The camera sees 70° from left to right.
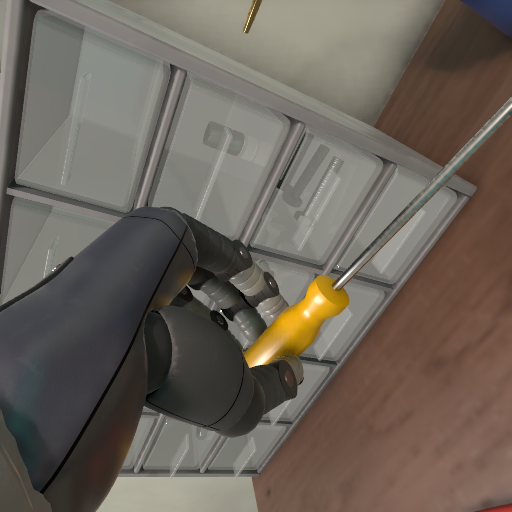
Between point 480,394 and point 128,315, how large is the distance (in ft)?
0.783

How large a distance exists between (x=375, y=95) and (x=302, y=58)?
0.094m

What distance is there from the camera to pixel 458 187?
26.5 cm

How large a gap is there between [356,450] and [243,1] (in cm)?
40.6

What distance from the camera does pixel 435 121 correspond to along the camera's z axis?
0.323 m

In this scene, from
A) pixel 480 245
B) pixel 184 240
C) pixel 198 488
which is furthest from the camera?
pixel 198 488

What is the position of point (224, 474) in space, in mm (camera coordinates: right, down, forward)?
(-37, 254, 426)

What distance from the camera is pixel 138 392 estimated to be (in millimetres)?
83

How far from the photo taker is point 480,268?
9.99 inches

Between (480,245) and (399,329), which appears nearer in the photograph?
(480,245)

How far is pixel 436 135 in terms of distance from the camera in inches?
12.54

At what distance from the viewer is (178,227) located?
0.131 meters

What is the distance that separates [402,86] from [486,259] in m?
0.215

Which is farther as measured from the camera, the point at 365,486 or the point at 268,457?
the point at 268,457

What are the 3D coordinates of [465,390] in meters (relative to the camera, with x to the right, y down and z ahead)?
(0.139, 0.089, 0.243)

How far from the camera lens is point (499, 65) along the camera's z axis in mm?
278

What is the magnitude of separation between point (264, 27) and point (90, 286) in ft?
1.107

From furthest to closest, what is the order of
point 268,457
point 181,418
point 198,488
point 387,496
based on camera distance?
point 198,488 → point 268,457 → point 387,496 → point 181,418

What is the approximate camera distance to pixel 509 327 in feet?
0.747

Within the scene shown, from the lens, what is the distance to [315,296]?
16.5 cm

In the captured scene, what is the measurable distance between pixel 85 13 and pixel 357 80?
11.64 inches

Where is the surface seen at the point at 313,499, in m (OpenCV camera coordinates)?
(0.055, 0.233, 0.351)

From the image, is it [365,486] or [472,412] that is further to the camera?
[365,486]
